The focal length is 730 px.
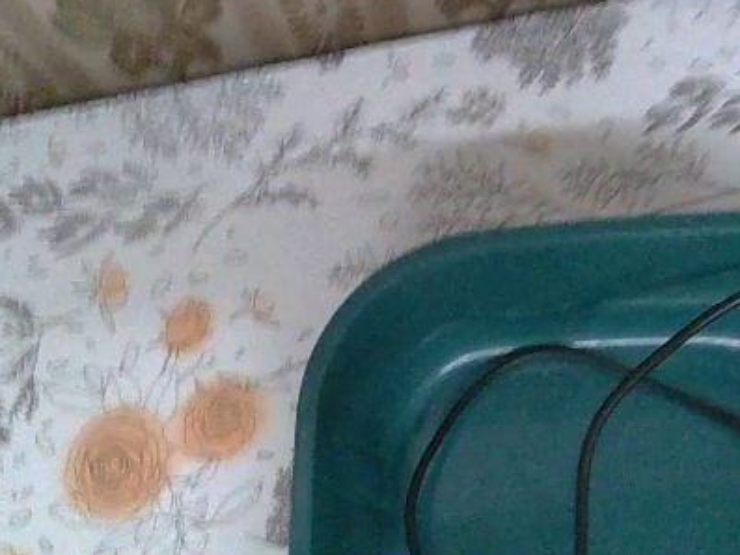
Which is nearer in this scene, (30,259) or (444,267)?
(444,267)

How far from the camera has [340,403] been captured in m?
0.193

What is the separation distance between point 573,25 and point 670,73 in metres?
0.043

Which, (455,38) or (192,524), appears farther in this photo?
(455,38)

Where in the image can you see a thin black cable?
(593,431)

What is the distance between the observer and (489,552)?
219mm

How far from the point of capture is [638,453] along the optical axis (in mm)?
219

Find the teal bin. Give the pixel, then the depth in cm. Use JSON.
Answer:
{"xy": [312, 433], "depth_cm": 18.0}

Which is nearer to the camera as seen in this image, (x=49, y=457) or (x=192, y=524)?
(x=192, y=524)

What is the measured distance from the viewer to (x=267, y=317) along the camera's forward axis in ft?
0.881

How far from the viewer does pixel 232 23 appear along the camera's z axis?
1.016 ft

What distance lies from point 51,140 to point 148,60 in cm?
5.3

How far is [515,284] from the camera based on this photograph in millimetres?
204

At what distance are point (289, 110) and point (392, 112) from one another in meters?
0.042

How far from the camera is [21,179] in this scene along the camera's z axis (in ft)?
1.039

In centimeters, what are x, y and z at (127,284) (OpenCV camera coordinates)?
(-9.3, 0.3, 28.7)

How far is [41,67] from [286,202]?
0.131 metres

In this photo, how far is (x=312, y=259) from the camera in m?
0.273

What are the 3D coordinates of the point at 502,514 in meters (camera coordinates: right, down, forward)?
(0.042, 0.075, 0.222)
